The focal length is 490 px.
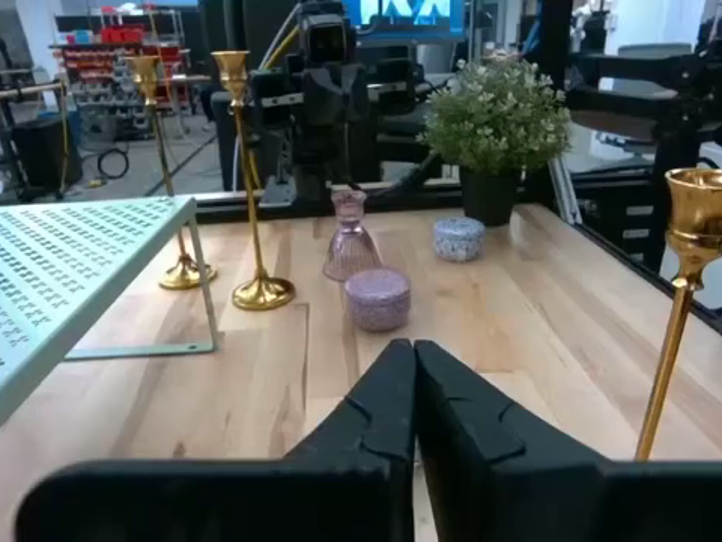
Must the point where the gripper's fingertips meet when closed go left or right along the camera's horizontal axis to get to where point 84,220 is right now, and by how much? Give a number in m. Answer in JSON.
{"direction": "left", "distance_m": 0.194}

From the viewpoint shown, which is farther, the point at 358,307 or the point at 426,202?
the point at 426,202

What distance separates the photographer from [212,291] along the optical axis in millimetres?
520

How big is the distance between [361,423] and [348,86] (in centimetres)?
49.1

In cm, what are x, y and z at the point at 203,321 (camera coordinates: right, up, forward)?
(-14.8, -4.8, 46.1)

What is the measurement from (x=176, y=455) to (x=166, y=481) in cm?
31.7

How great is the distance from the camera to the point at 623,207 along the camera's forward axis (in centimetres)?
72.5

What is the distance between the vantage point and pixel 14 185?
9.352 feet

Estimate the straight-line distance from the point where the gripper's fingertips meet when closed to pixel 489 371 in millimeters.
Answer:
298

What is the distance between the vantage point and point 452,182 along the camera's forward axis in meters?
0.770

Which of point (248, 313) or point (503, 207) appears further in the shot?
point (503, 207)

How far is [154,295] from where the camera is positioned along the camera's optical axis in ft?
1.665

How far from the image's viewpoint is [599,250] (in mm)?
591

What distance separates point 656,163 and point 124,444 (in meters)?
0.756

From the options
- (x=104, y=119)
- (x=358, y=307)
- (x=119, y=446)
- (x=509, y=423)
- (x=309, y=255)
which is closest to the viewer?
(x=509, y=423)

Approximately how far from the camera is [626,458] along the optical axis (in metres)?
0.303

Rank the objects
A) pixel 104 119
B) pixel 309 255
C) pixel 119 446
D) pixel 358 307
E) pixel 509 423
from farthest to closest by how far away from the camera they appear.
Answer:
pixel 104 119, pixel 309 255, pixel 358 307, pixel 119 446, pixel 509 423

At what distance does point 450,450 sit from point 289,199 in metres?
0.683

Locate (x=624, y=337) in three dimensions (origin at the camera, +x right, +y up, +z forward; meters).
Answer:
(0.233, -0.059, 0.423)

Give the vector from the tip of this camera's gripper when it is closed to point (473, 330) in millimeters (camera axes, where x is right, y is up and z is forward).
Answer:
(90, -34, 331)

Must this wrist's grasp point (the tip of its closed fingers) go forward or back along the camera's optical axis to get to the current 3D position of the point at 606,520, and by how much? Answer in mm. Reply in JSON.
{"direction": "back", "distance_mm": 73}

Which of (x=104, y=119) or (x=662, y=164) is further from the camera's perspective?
(x=104, y=119)

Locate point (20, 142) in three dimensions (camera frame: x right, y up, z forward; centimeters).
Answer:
(-197.6, 74.6, 284.0)

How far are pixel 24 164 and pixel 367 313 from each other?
10.607 feet

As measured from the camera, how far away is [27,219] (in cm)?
32.6

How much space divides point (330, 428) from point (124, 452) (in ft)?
1.012

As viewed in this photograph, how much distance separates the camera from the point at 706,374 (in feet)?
1.236
